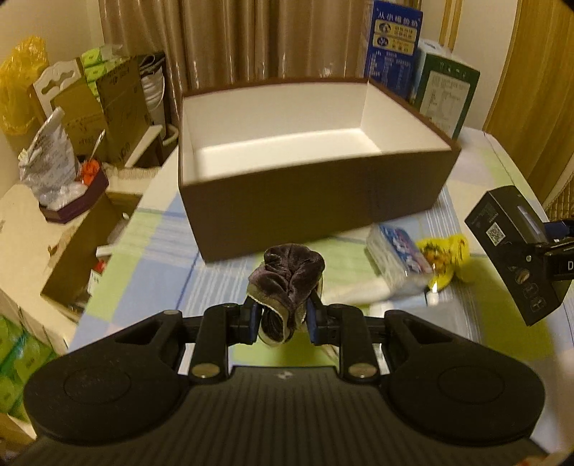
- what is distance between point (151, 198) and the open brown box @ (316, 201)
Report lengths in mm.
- Around 250 mm.
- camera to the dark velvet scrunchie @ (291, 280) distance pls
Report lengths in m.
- That's 0.13 m.
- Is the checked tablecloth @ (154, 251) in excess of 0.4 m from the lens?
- Nope
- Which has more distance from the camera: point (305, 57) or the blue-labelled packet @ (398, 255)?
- Point (305, 57) is further away.
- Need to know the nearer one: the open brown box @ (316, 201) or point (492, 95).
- It looks like the open brown box @ (316, 201) is nearer.
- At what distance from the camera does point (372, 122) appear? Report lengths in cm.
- About 46 cm.
